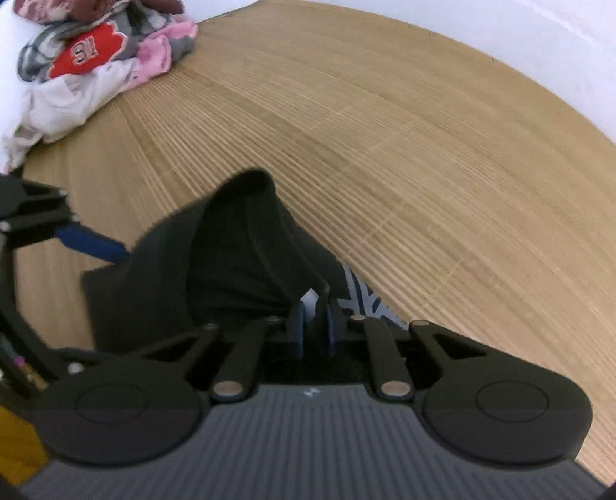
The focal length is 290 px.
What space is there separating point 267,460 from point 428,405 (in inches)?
1.43

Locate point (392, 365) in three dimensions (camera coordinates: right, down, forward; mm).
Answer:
(20, 26, 70)

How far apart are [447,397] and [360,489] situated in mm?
31

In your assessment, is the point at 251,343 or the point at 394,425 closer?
the point at 394,425

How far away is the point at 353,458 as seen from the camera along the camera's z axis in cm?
4.4

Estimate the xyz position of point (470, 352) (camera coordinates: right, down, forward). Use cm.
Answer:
(4.8, 2.7, 7.6)

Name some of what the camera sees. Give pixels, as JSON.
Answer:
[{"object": "small white tag", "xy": [310, 298]}]

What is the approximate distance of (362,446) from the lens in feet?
0.152

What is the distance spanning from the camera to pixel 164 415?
5.0 centimetres

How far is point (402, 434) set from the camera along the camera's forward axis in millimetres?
49

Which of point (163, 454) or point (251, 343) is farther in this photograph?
point (251, 343)

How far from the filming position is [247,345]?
0.081 meters

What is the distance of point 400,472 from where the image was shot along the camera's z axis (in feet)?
0.130

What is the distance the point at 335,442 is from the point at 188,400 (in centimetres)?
3.4

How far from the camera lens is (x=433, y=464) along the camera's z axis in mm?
40

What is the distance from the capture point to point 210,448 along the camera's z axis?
0.146ft
